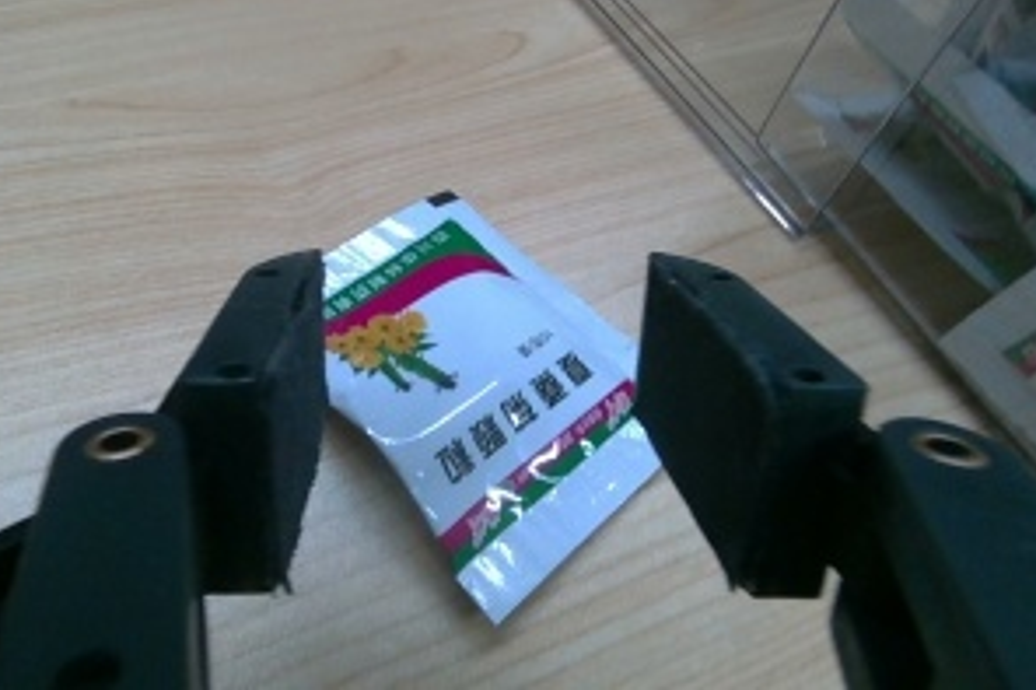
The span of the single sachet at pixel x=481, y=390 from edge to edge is eight centimetres.
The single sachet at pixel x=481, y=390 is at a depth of fifteen centimetres.
